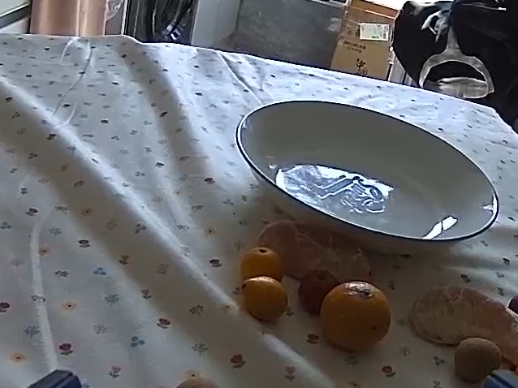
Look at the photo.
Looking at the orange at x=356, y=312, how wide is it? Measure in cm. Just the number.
3.9
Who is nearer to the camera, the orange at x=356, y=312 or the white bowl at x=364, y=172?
orange
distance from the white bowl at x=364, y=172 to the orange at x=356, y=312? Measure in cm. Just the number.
21.1
